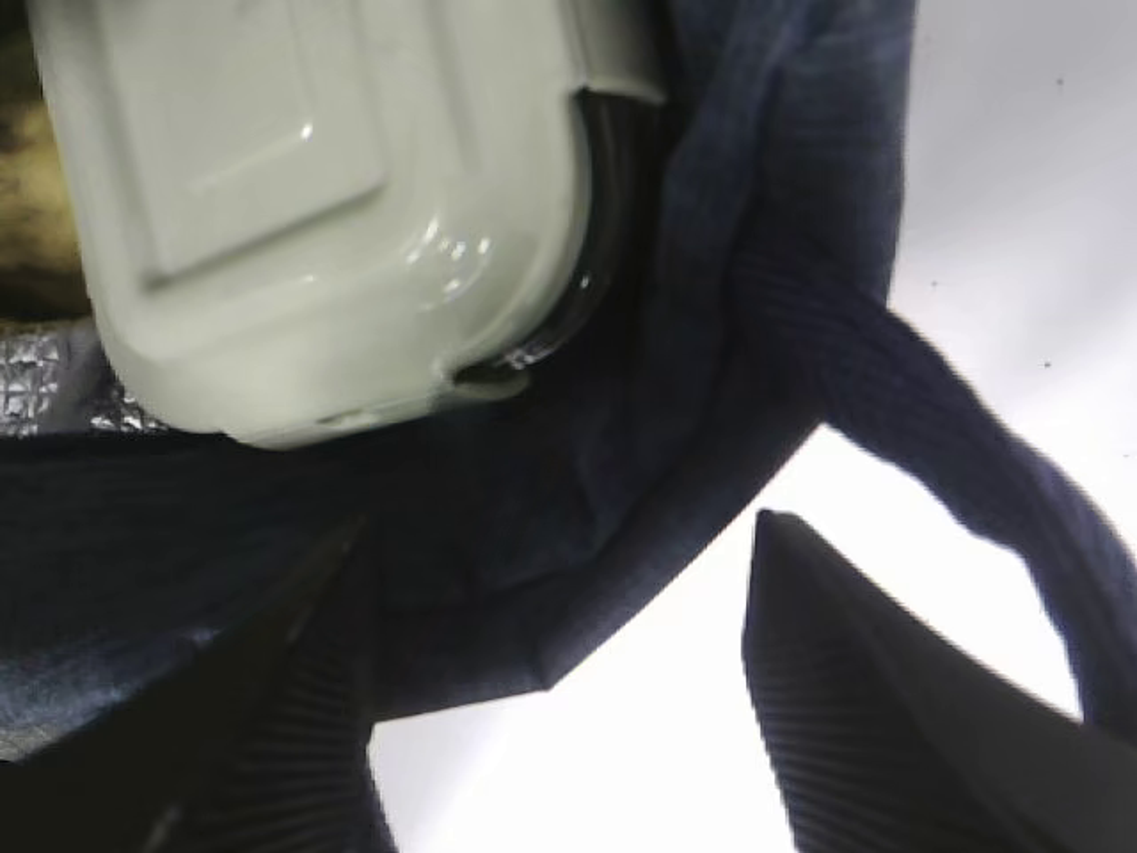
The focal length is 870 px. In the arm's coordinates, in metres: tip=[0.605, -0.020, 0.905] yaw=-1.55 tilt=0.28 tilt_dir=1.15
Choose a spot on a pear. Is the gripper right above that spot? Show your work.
Pear: pixel (23, 160)
Spot straight below the gripper: (603, 493)
Gap right in the image ≈ -0.114 m
Gap up in the image ≈ 0.051 m
Image right, in the arm's axes = (cos(yaw), sin(yaw)) = (cos(-1.55), sin(-1.55)) = (0.021, -1.000)
Image up, in the arm's axes = (-sin(yaw), cos(yaw)) = (1.000, 0.021)
Move = gap right * image right + gap up * image up = -0.114 * (0.021, -1.000) + 0.051 * (1.000, 0.021) = (0.049, 0.115) m
Goal = tip + move = (0.605, -0.020) + (0.049, 0.115) = (0.654, 0.095) m
Distance to move = sqrt(0.049^2 + 0.115^2) = 0.125 m
Lined up (within 0.02 m)? 0.125 >= 0.02, so no
